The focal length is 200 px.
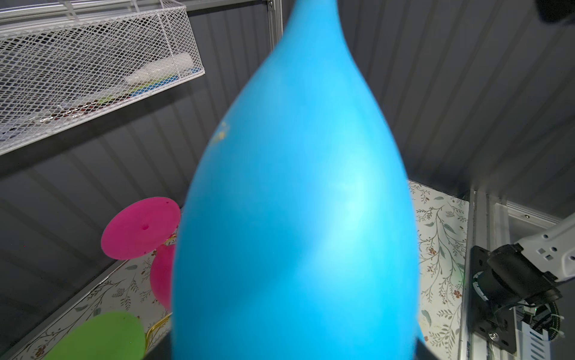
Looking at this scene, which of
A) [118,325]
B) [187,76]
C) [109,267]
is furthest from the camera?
[109,267]

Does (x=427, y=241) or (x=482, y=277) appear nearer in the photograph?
(x=482, y=277)

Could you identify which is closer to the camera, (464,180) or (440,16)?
(440,16)

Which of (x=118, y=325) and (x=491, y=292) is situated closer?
(x=118, y=325)

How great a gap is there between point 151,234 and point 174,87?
0.422m

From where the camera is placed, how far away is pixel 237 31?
59.6 centimetres

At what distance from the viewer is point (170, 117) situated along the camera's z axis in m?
0.527

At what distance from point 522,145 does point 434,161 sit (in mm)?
186

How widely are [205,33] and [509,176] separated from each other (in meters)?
0.898

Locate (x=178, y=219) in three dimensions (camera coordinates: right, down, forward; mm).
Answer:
(-123, 41, 227)

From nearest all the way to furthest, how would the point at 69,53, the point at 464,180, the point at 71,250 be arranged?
the point at 69,53
the point at 71,250
the point at 464,180

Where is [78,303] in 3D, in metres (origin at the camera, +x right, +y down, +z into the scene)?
(-0.479, 0.262, 0.459)

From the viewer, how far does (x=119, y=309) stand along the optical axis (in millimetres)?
446

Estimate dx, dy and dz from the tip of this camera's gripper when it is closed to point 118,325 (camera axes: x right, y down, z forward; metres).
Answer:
(-0.134, 0.057, 0.066)

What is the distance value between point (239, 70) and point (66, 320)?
729mm

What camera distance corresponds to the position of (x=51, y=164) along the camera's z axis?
37.6 centimetres

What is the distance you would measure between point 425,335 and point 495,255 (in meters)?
0.193

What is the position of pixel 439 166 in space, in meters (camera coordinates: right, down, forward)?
(0.488, -0.042, 0.649)

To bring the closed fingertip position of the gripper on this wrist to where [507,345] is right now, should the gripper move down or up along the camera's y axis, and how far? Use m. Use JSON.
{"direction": "down", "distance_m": 0.236}

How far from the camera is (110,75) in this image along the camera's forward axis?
0.329 metres

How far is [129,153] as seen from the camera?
1.569 ft

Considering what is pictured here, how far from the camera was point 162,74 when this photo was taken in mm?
382

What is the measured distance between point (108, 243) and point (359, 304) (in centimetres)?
26.1

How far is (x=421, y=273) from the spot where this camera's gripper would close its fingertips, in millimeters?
512

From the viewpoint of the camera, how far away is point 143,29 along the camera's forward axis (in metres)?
0.323

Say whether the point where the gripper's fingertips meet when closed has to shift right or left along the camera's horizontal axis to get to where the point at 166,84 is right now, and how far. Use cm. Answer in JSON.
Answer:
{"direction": "left", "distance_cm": 21.9}

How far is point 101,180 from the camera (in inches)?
17.72
